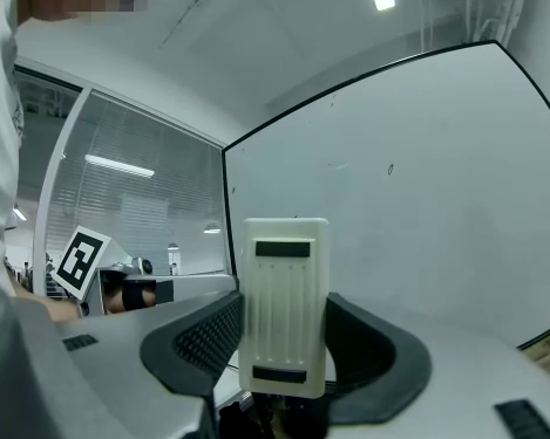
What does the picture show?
A gripper with dark fingers holds a cream-white ridged rectangular object in front of a large whiteboard, with a glass partition and a black-and-white square marker to the left.
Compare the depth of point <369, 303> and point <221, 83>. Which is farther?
point <221, 83>
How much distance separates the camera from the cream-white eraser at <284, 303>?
Roughly 0.093 metres.
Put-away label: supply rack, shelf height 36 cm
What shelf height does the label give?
36 cm
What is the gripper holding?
A cream-white rectangular object, likely an eraser
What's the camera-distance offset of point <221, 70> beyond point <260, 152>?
I'd say 1.224 metres.
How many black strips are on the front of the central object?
Two
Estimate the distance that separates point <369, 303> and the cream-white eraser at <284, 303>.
It comes to 0.409 metres.
